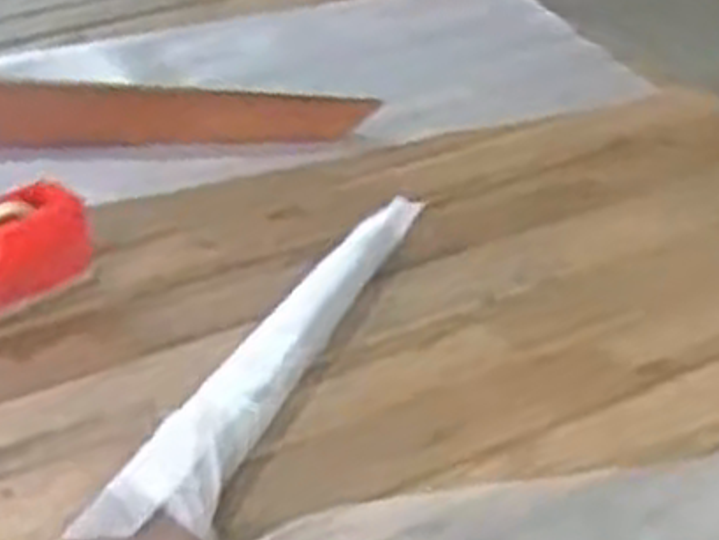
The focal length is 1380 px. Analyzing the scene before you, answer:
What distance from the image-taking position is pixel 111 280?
61.91 inches

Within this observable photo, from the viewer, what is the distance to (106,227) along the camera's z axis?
1576mm

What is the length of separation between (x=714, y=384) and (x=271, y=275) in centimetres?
52.7

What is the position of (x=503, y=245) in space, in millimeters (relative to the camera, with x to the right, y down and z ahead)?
(178, -31, 1715)

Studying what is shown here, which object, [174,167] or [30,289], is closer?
[30,289]

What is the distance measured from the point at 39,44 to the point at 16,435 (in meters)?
0.951

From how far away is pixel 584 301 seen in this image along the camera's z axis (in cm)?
168.0

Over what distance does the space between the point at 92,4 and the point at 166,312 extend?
3.023 ft

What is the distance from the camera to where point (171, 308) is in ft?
5.222

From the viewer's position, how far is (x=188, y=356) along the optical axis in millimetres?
1443

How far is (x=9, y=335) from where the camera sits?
152.9 centimetres

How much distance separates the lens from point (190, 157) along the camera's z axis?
1783 mm

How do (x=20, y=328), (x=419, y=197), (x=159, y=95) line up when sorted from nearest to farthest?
(x=20, y=328) < (x=419, y=197) < (x=159, y=95)

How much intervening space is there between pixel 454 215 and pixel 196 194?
326mm

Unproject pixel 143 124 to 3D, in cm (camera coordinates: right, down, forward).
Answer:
(-31.2, -21.1, 198.1)

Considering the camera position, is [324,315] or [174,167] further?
[174,167]

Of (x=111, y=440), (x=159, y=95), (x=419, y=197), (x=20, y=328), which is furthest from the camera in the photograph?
(x=159, y=95)

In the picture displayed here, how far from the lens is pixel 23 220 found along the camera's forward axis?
1538 mm

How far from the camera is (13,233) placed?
1.535m

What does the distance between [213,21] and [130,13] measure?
0.504 feet

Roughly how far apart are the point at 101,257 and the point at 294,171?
0.266m

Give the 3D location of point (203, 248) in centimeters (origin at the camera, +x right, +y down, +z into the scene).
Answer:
(-18.5, -2.5, 162.0)

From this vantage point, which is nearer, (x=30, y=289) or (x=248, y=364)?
(x=248, y=364)
